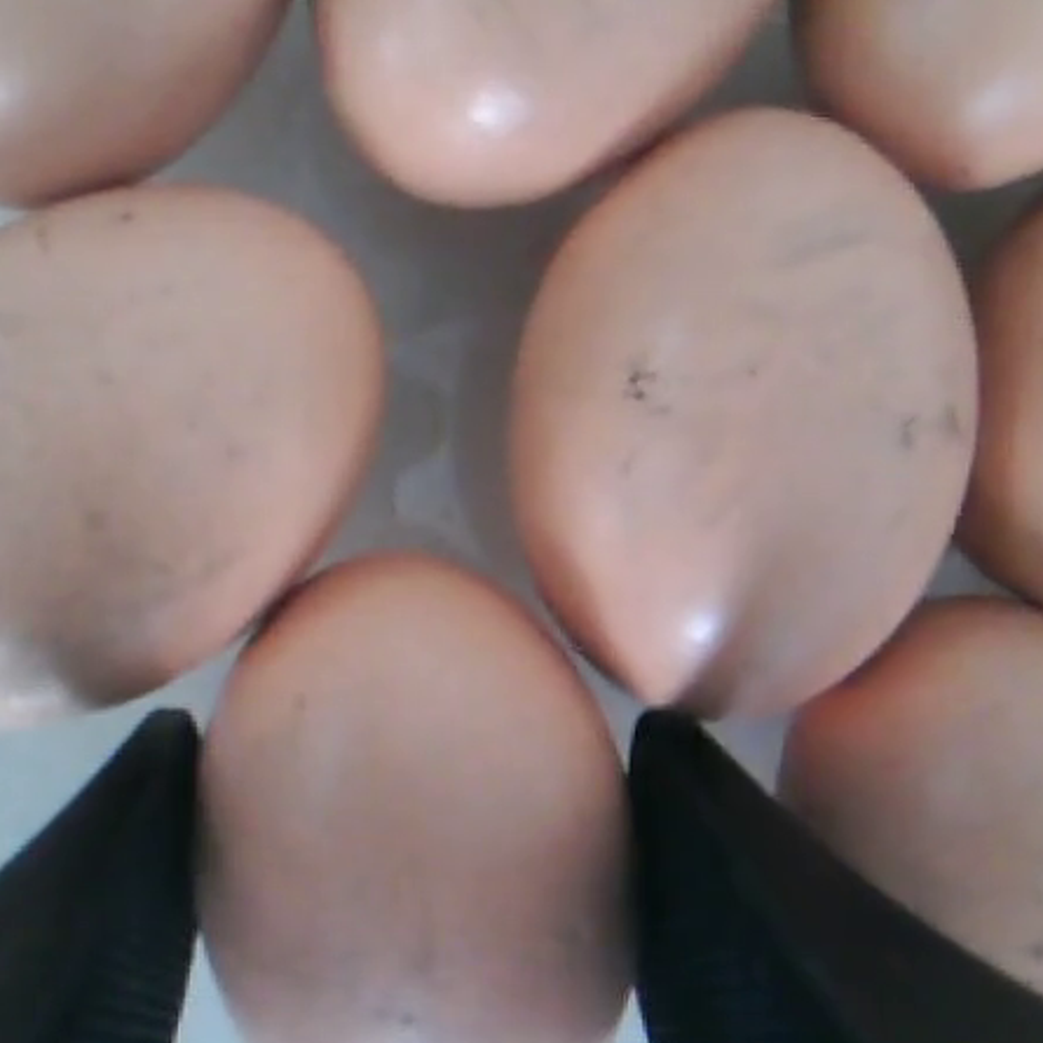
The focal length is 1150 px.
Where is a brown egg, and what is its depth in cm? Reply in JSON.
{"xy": [413, 875], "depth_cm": 9.3}
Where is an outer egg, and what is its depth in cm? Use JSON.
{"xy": [992, 769], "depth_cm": 10.3}
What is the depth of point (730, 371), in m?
0.10
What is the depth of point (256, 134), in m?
0.14
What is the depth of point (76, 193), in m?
0.11
